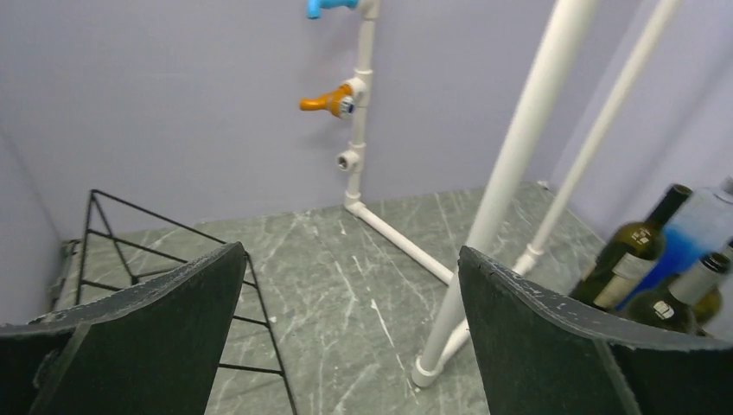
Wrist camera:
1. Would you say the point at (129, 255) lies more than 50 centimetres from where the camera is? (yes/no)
yes
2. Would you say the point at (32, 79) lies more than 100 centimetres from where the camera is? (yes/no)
no
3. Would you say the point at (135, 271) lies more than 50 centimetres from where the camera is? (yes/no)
yes
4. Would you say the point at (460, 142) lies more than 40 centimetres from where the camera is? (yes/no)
yes
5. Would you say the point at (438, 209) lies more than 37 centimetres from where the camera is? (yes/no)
yes
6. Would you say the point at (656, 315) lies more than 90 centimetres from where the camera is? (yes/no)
no
